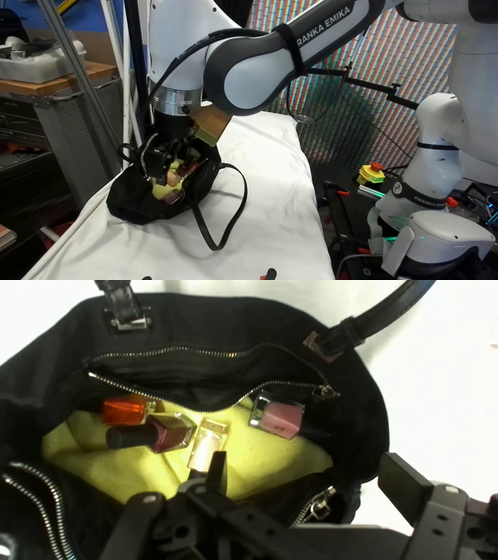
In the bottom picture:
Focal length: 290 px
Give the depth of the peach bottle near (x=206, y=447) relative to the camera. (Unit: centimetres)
About 25.5 centimetres.

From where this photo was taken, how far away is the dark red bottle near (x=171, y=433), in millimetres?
About 243 millimetres.

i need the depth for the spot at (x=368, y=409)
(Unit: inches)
About 7.8 inches.

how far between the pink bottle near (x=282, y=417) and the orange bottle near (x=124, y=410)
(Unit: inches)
About 5.4 inches.

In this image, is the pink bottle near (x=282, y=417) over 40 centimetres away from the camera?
No.

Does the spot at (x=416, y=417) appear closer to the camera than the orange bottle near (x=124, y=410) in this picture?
No.

